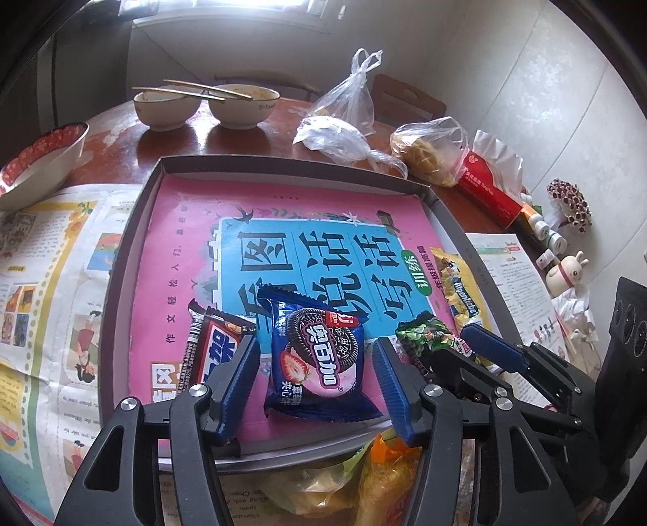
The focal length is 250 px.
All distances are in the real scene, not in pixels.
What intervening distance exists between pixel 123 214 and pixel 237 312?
0.152 meters

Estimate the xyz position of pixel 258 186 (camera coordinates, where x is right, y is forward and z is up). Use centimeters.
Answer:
(-5.7, 22.1, 8.5)

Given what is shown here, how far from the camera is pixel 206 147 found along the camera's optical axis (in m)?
0.271

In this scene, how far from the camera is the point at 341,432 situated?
12.7cm

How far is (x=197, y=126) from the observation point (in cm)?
30.4

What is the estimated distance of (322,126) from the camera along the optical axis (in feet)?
0.959

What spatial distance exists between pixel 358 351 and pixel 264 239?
0.363ft

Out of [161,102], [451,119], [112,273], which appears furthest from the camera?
[451,119]

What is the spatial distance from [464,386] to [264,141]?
0.363 m

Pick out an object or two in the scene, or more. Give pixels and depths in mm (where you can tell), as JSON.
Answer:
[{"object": "dark chocolate bar", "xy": [214, 344], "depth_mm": 114}, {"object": "red-rimmed bowl", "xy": [41, 158]}, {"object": "blue Oreo pack", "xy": [320, 356], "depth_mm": 121}, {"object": "shallow grey tray", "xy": [283, 164], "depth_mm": 220}]

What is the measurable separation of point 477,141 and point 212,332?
55.4cm

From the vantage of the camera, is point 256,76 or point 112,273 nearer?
point 112,273

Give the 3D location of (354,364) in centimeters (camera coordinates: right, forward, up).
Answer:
(1.9, 12.4, -4.5)

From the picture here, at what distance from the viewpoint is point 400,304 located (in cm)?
19.0

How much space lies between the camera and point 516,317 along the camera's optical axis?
0.841 feet

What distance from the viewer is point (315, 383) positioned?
0.365 feet

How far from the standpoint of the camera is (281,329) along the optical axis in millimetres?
122

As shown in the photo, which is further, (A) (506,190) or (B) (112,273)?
(A) (506,190)
